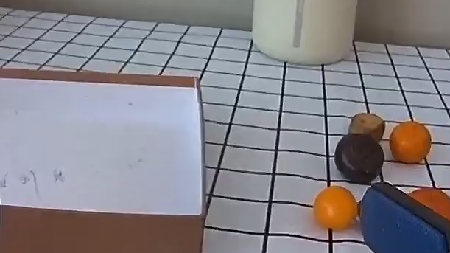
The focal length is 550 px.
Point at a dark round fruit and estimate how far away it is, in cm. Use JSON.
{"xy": [356, 155], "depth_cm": 43.9}
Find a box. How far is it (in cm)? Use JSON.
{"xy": [94, 161], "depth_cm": 45.9}
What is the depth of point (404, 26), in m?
0.772
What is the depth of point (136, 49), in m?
0.714
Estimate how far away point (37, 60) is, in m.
0.673
